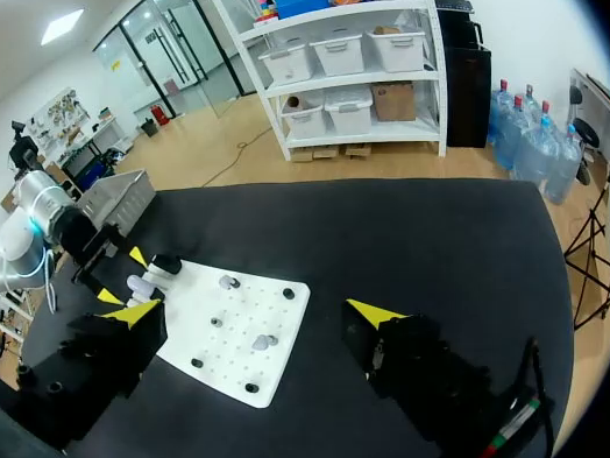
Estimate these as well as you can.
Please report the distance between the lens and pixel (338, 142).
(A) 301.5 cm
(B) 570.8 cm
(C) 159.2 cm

(C) 159.2 cm

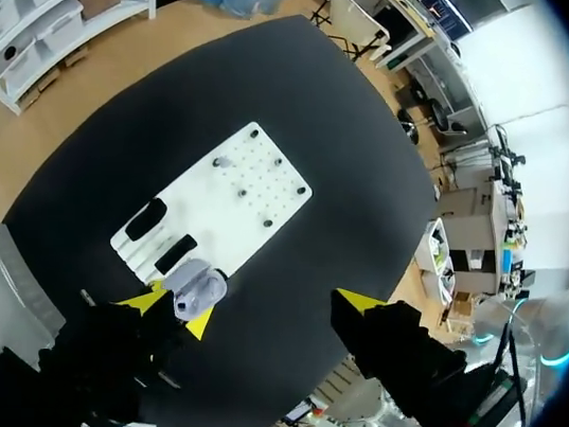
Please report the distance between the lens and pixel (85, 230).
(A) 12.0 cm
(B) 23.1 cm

(B) 23.1 cm

